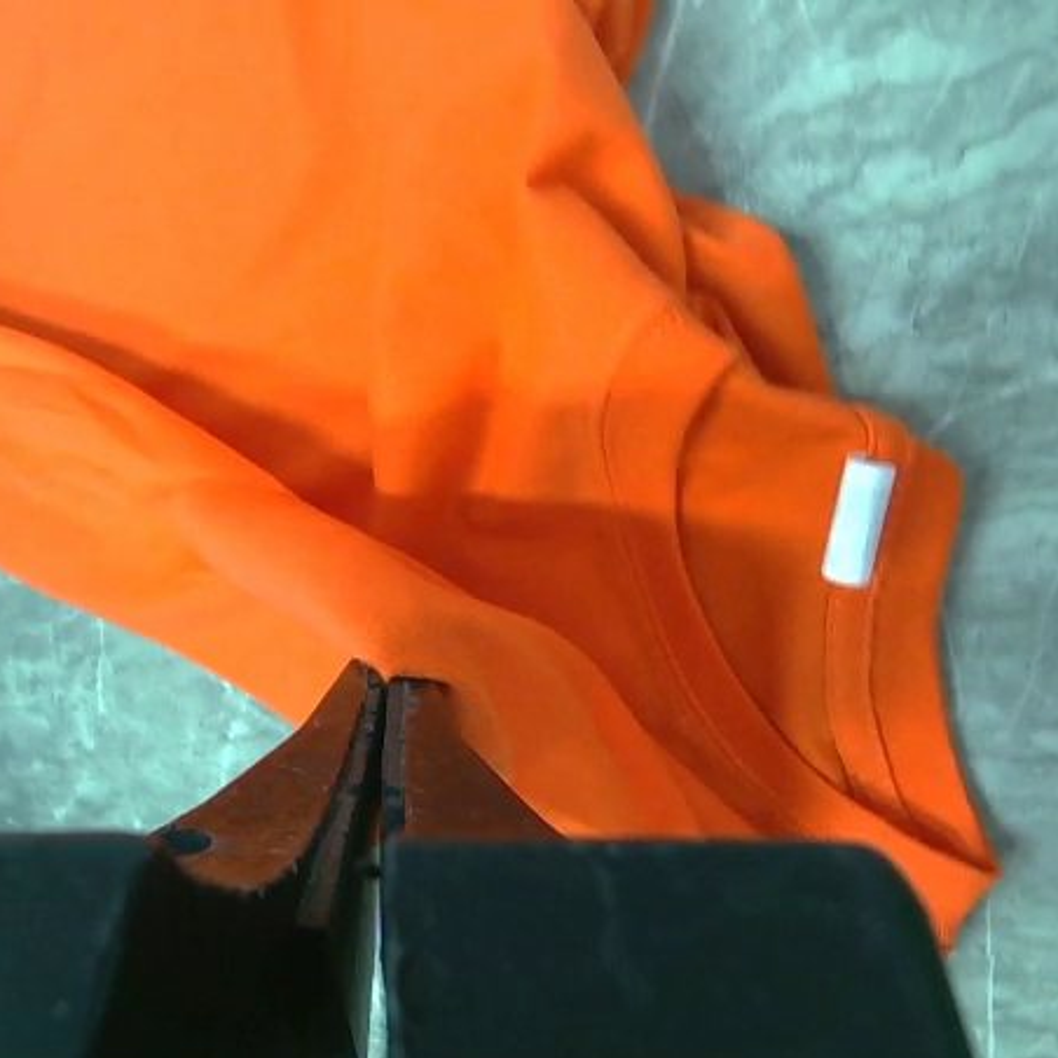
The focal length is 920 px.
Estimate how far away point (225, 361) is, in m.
0.308
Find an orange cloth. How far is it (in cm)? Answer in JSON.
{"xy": [303, 333], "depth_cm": 29.4}
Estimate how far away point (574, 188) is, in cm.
21.7
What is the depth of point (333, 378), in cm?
29.1
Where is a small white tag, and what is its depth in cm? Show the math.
Pixel: (864, 490)
Endpoints: (844, 583), (872, 460)
Span in pixels = √((872 − 844)² + (583 − 460)²) = 126 px
Actual span ≈ 2.6 cm
Distance = focal length × actual span ÷ span in pixels = 920 × 2.6 ÷ 126 = 19.0 cm
